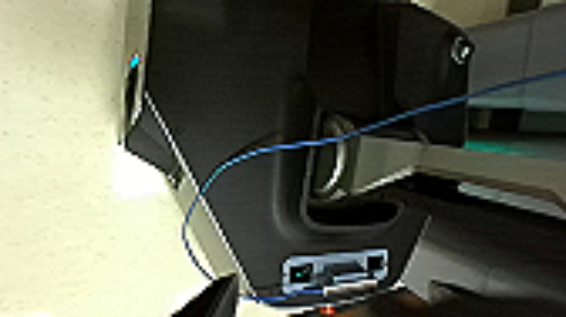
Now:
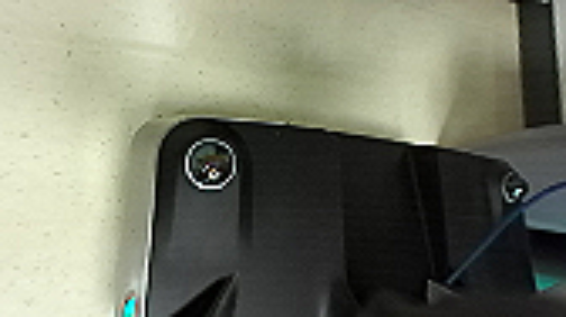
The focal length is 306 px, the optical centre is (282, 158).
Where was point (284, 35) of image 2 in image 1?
out of view
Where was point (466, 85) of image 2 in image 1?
out of view
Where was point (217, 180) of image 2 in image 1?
out of view
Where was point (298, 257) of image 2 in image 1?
[269, 50]
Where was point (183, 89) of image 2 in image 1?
out of view
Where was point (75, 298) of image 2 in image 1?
[83, 107]
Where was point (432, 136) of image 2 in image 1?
hidden
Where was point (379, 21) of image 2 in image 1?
out of view
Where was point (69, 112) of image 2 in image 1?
out of view
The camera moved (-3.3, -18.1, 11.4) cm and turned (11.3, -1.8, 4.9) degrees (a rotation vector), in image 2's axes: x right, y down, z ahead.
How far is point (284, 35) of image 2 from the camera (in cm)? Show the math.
Same point in image 1: out of view, so can't triangulate
Depth by eye ~ 72.2 cm
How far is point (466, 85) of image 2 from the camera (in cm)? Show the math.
Same point in image 1: out of view, so can't triangulate
Depth by eye ~ 101.2 cm
